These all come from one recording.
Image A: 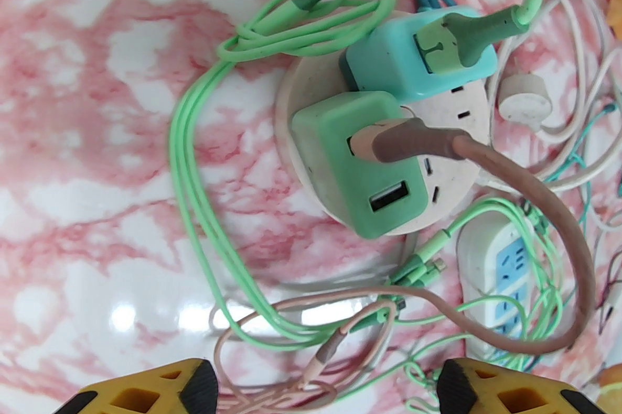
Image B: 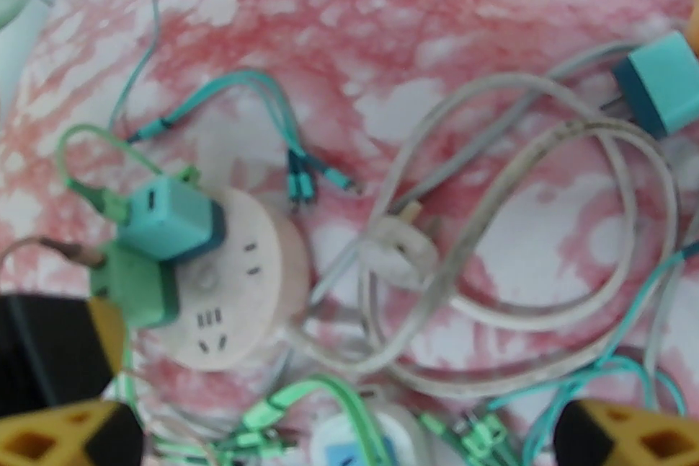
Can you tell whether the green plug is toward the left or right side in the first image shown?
right
